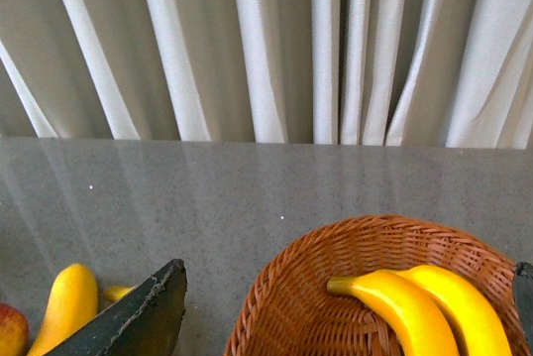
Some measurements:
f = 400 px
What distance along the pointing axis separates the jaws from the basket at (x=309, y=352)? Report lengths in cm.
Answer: 13.8 cm ahead.
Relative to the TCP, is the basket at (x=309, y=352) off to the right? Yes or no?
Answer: No
